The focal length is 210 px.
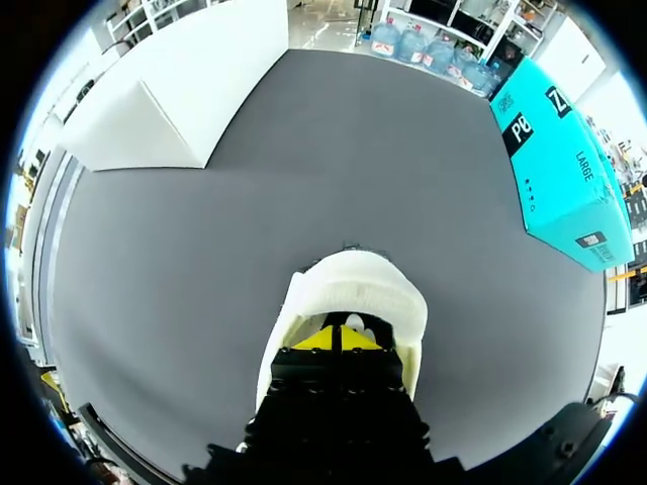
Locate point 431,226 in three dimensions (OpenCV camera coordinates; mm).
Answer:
(91, -22, 194)

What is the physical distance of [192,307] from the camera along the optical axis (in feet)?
0.522

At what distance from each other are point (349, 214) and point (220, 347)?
0.169 m

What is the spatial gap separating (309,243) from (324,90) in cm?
21.5

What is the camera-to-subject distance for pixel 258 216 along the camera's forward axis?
18.3cm

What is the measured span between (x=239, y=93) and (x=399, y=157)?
216mm

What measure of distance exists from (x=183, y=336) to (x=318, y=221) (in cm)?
17.5

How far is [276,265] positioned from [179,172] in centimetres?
17.1

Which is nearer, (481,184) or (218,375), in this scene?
(218,375)

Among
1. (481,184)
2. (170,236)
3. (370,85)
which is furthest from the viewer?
(370,85)

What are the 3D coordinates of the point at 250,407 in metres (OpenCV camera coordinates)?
(-0.081, 0.146, 0.143)

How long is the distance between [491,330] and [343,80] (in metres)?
0.377

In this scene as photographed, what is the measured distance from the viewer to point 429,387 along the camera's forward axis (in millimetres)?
158

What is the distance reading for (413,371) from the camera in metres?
0.087

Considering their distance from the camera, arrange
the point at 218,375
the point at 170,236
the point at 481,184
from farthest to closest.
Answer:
the point at 481,184
the point at 170,236
the point at 218,375

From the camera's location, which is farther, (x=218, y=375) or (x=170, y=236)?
(x=170, y=236)

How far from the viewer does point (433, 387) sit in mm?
158

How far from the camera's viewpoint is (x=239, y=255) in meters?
0.174

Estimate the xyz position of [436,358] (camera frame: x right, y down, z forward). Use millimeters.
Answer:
(92, 103, 165)

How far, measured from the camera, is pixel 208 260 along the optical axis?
0.559 ft

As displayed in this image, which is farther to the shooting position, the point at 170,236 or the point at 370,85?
the point at 370,85

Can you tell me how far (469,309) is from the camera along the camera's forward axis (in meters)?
0.178

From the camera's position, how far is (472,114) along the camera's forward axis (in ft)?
0.822
